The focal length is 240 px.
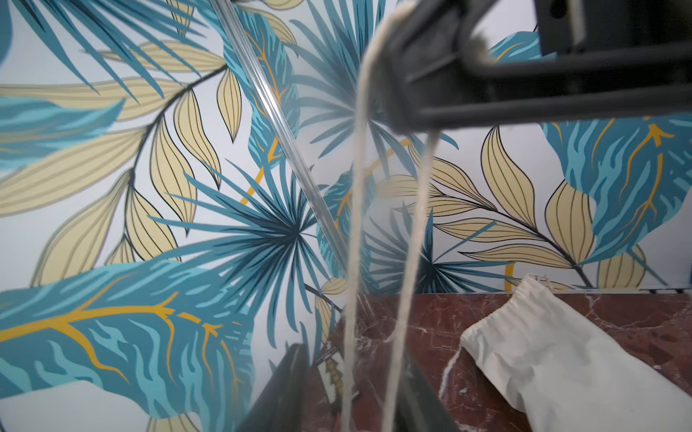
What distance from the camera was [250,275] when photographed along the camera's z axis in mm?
569

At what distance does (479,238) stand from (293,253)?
48.2cm

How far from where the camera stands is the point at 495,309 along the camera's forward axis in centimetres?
52.8

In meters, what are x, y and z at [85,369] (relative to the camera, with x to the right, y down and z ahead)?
(-0.373, 0.208, 0.347)

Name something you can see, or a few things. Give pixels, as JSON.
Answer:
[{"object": "cord", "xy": [353, 224]}]

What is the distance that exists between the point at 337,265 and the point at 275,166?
1.179 ft

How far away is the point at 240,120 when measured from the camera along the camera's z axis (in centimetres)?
63.0

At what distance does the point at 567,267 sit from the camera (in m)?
0.525

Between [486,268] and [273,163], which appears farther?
[273,163]

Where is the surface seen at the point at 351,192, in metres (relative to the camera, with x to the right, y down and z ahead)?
(0.018, -0.062, 0.704)

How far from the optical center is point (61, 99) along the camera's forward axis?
381 millimetres

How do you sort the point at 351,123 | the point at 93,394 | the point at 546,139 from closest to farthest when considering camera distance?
the point at 93,394 → the point at 546,139 → the point at 351,123

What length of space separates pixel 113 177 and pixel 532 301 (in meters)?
0.765

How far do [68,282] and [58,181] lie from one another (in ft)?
0.466

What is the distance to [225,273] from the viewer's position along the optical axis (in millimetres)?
527

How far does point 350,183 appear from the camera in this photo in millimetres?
691

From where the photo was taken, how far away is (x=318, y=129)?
66.8 cm

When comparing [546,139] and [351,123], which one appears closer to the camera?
[546,139]
